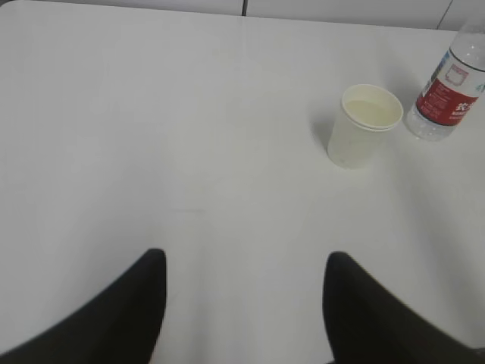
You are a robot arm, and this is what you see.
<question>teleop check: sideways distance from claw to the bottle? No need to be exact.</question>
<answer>9 inches right, roughly.</answer>
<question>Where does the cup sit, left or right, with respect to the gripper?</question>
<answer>For the cup, it's right.</answer>
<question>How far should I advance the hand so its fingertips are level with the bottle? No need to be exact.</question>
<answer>Looks like 13 inches.</answer>
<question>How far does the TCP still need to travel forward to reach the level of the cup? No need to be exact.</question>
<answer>Roughly 12 inches.</answer>
